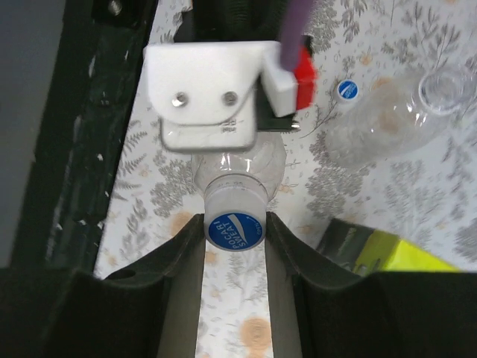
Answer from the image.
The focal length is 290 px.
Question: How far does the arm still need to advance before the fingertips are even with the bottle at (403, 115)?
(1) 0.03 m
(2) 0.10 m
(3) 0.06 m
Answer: (2)

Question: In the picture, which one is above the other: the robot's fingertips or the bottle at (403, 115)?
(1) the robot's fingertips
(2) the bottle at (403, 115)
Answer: (2)

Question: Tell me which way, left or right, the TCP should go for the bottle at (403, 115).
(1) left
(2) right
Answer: (2)

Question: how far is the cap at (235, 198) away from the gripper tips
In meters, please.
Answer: 0.02 m

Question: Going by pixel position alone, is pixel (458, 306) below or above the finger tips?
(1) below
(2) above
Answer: (1)

